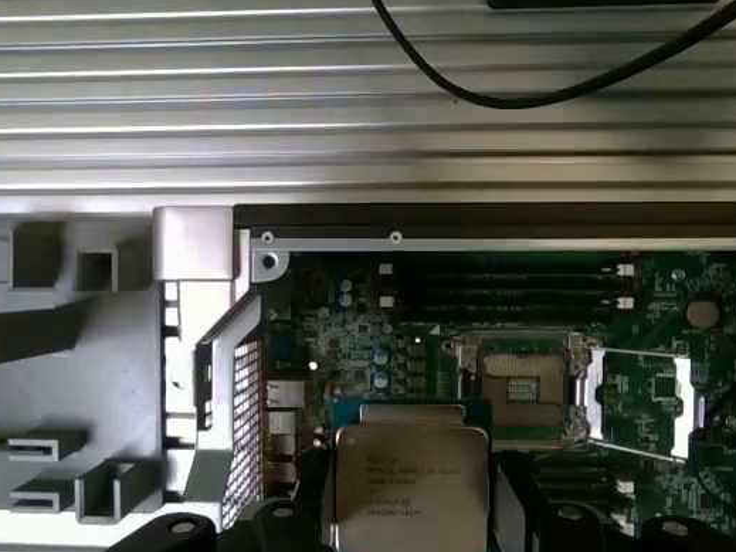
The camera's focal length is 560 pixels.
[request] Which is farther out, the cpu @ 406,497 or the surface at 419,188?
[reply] the surface at 419,188
